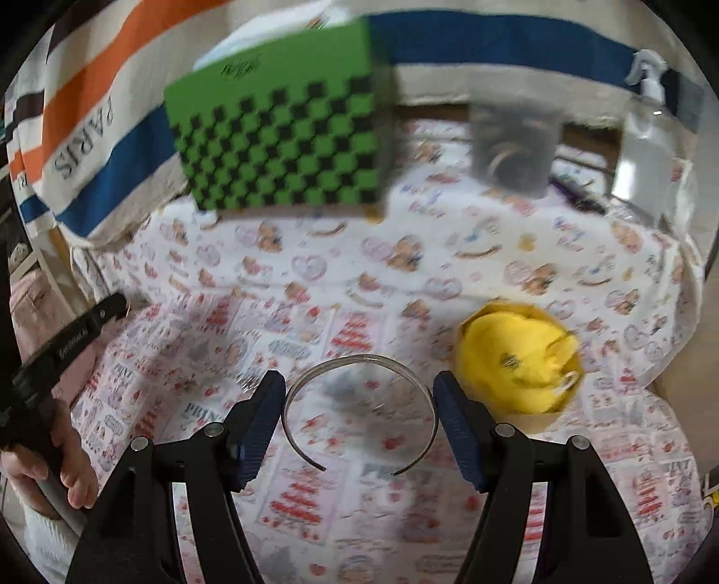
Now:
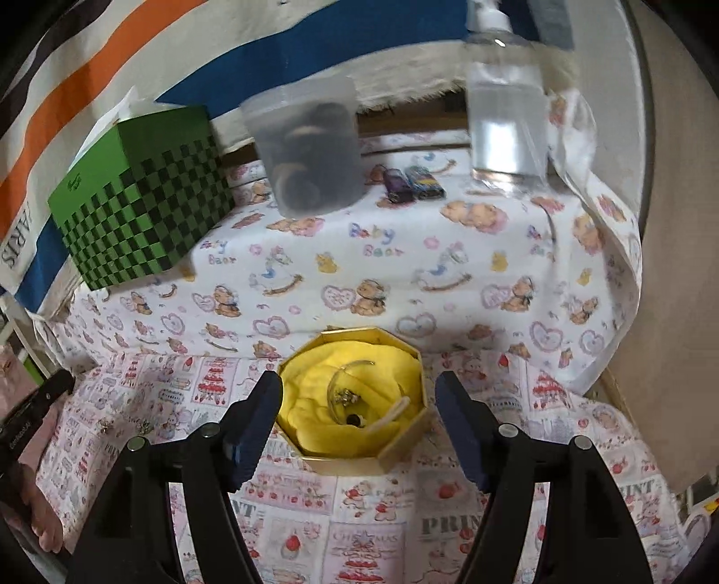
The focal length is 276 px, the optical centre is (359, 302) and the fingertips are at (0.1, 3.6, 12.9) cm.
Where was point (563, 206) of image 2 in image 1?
[670, 245]
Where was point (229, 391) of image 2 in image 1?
[376, 350]
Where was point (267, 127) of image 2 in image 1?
[505, 106]
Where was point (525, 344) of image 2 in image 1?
[617, 341]
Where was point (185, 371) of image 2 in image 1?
[309, 322]
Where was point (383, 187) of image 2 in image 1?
[554, 188]
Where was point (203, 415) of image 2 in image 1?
[344, 373]
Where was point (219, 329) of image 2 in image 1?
[376, 281]
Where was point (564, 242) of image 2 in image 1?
[667, 271]
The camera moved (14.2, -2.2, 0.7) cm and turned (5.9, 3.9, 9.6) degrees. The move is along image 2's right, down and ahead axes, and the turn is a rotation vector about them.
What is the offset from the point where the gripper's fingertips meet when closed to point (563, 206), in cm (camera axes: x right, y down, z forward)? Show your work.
Same point in image 1: (670, 245)
Lens distortion: too large to triangulate
Depth by eye ~ 15.9 cm
Right of the camera ~ 15.5 cm
Down from the camera ~ -7.3 cm
Offset = (right, down, depth) - fingertips = (15.5, -7.3, 15.9) - (0.1, 3.6, 12.9) = (15.4, -10.9, 3.0) cm
If I closed now, would that point be between the fingertips? no
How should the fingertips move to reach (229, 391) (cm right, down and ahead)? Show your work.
Same point in image 1: (376, 350)
Lens distortion: too large to triangulate
Depth by eye ~ 25.3 cm
Right of the camera ~ -13.5 cm
Down from the camera ~ 9.3 cm
Offset = (right, down, depth) - fingertips = (-13.5, 9.3, 25.3) - (0.1, 3.6, 12.9) = (-13.6, 5.7, 12.4) cm
If I closed now, would that point be between the fingertips? no
